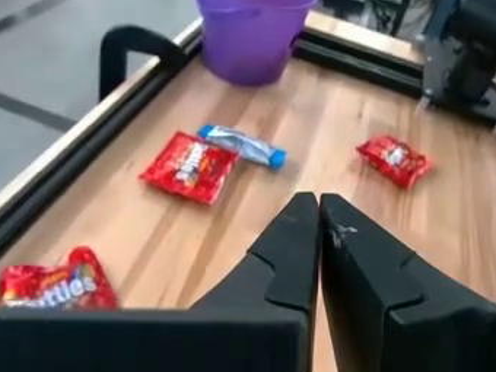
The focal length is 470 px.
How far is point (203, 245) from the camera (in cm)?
39.4
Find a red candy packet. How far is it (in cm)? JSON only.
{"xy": [193, 165], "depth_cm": 45.2}
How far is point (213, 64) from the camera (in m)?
0.60
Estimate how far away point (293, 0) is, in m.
0.62
